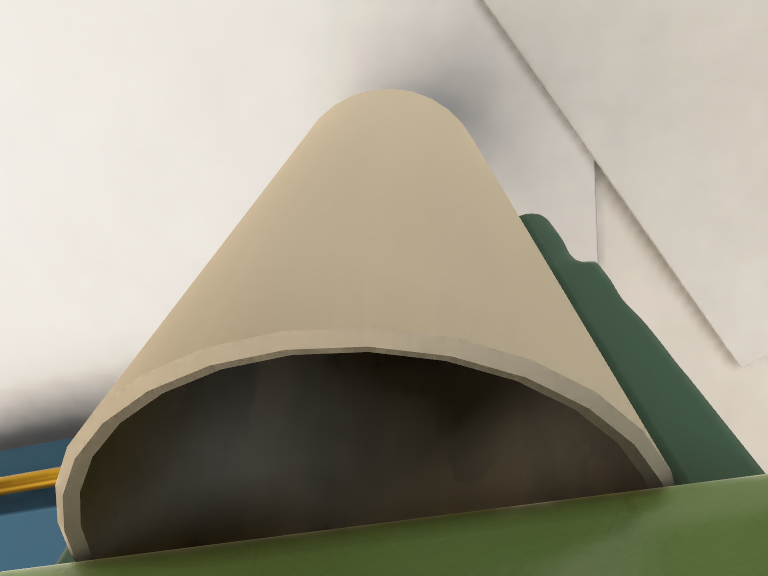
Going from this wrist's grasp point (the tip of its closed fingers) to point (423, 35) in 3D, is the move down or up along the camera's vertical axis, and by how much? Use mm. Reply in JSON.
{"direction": "up", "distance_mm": 104}

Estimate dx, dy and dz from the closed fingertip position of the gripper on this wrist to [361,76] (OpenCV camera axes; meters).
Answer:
(-0.013, -0.090, 0.063)

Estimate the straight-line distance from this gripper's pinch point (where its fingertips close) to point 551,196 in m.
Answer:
0.128

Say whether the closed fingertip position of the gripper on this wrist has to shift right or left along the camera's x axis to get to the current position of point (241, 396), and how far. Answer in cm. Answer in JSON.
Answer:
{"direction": "left", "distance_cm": 3.4}

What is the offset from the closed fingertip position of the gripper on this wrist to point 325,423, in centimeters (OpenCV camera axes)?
(-1.8, 4.1, -3.1)

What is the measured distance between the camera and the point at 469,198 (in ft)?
0.237

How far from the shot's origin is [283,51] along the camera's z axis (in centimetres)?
20.5

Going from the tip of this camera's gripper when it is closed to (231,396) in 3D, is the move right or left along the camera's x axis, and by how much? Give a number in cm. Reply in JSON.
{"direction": "left", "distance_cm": 3.6}

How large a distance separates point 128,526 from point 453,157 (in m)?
0.083

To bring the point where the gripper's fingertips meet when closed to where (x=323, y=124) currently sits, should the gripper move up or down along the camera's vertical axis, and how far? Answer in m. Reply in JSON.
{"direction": "up", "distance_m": 0.040}

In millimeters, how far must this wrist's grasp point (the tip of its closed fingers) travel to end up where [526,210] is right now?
123

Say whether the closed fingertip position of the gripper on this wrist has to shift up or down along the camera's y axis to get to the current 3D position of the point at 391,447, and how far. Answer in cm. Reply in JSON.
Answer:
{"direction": "down", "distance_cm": 4.6}

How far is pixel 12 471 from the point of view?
0.287m

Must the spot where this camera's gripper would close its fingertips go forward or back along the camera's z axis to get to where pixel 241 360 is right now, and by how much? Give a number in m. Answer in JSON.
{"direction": "back", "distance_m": 0.108}

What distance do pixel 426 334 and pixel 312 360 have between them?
0.320ft

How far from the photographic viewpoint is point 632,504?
43mm

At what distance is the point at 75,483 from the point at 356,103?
0.399 feet

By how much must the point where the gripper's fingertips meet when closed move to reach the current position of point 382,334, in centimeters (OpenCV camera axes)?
(-0.3, 1.0, -10.9)

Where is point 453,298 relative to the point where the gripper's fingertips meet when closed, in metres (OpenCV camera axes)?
(0.003, 0.008, -0.103)

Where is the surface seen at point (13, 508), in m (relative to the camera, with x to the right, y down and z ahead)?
(-0.209, 0.124, 0.259)
